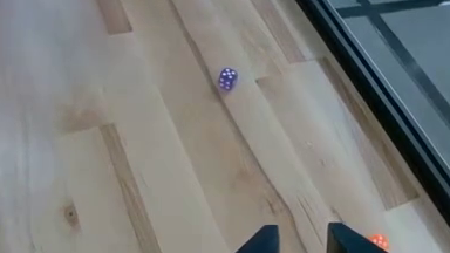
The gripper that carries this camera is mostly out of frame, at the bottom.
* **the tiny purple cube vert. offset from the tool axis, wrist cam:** 25 mm up
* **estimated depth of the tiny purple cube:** 337 mm
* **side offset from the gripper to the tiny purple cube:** 52 mm left
